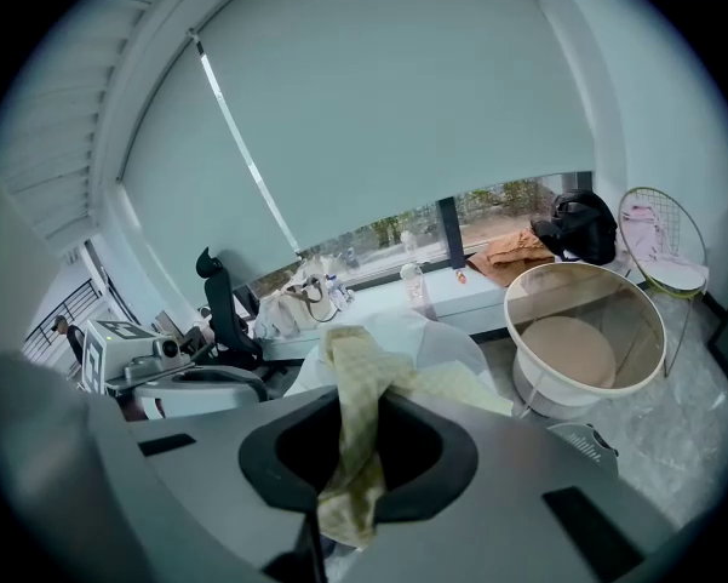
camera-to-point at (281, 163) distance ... 0.8 metres
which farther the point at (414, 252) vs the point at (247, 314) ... the point at (247, 314)
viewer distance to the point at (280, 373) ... 1.4 metres
